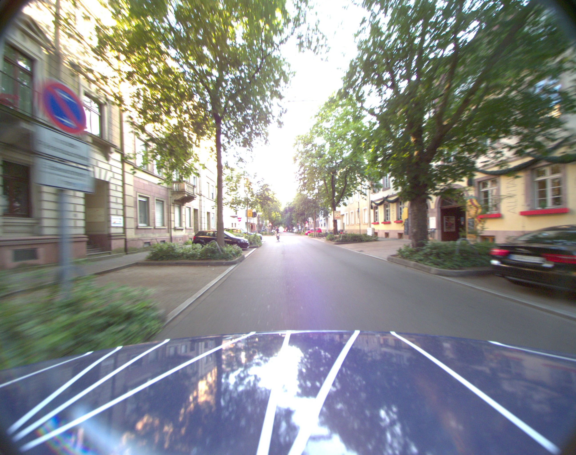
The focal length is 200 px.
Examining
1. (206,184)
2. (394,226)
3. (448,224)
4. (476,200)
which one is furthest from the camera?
(206,184)

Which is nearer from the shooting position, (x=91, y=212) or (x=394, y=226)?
(x=91, y=212)

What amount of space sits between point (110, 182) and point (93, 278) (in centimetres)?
573

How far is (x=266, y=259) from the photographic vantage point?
1098 centimetres

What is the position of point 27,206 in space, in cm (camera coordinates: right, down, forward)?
(-908, -81, 702)

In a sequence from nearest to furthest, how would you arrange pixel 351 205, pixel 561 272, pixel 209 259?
pixel 561 272 → pixel 209 259 → pixel 351 205

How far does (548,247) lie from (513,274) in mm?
769

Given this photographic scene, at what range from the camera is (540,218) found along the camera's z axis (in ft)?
28.8

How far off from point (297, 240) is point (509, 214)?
19.0 m

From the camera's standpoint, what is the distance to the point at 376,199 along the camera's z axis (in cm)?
2377

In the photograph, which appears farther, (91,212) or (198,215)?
(198,215)

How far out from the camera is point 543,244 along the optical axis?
4170mm

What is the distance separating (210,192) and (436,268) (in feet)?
78.7

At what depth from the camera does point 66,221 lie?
7.89m

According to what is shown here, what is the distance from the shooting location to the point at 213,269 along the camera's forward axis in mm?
8483

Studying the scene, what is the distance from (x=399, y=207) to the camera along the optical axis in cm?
1949

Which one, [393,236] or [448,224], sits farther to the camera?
[393,236]

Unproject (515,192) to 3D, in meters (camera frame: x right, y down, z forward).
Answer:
(10.82, -1.76, 9.68)

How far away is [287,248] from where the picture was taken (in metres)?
16.2

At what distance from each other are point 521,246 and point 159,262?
11692mm

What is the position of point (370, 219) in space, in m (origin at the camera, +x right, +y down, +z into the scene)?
(10.22, -1.24, 25.51)

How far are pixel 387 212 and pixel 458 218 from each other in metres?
7.45

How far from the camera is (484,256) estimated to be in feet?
20.3
